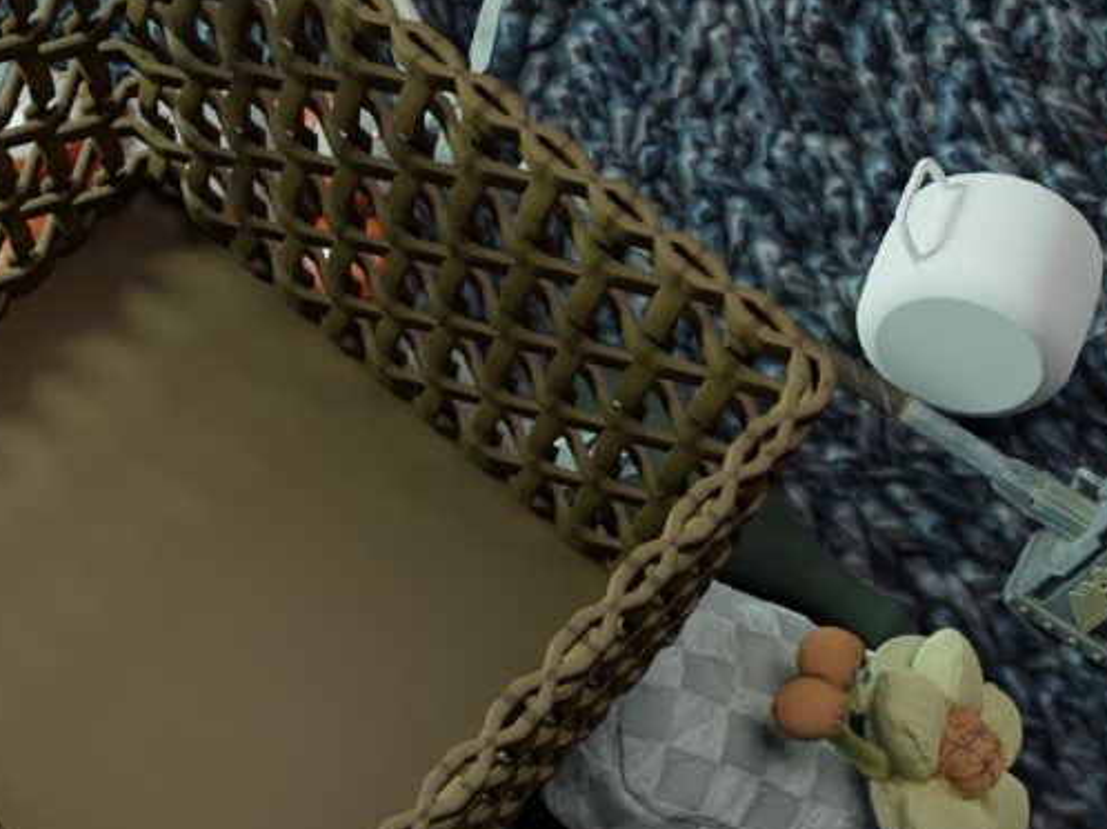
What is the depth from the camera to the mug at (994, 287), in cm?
87.7
